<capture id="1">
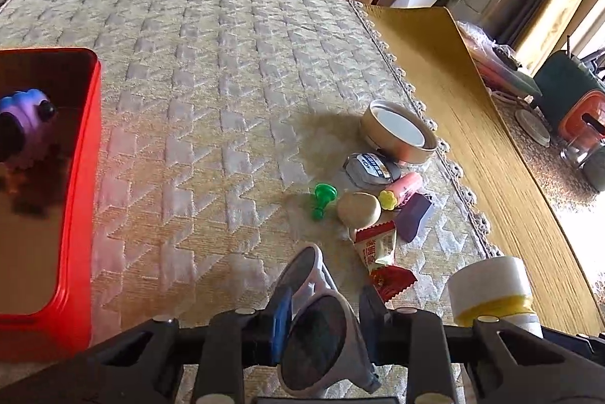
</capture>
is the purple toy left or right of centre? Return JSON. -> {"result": "left"}
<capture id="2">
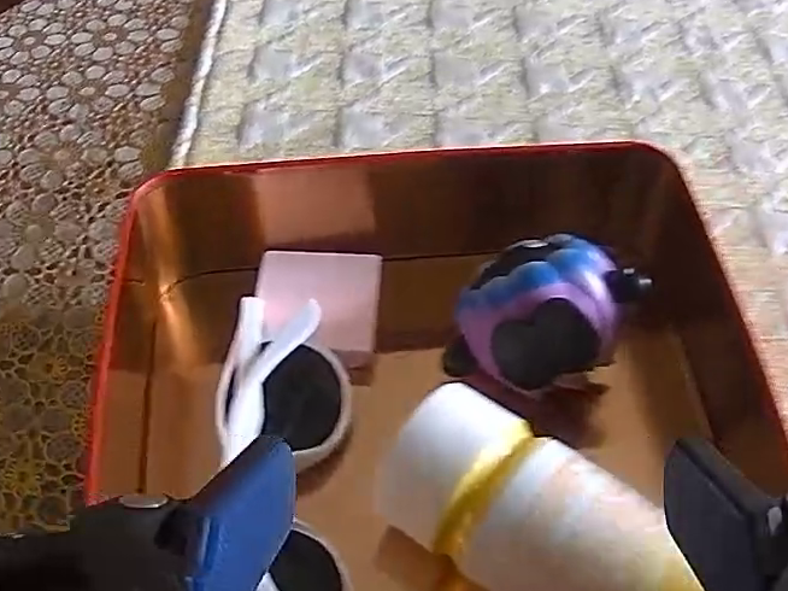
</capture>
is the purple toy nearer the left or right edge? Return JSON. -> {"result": "right"}
